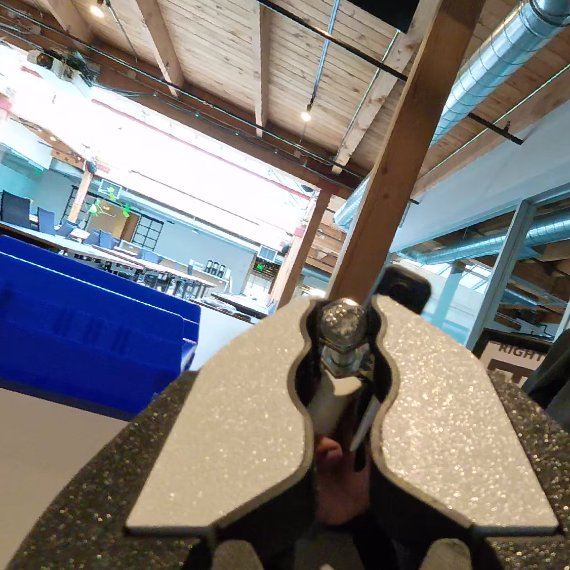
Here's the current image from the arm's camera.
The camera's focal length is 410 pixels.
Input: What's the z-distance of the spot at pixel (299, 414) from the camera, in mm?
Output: 81 mm
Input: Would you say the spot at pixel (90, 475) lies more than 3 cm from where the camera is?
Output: Yes
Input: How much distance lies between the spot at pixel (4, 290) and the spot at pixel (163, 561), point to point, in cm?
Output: 39 cm
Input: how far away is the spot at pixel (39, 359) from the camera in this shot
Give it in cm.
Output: 39 cm
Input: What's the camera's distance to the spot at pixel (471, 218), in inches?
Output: 153 in
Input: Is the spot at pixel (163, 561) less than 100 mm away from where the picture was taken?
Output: Yes
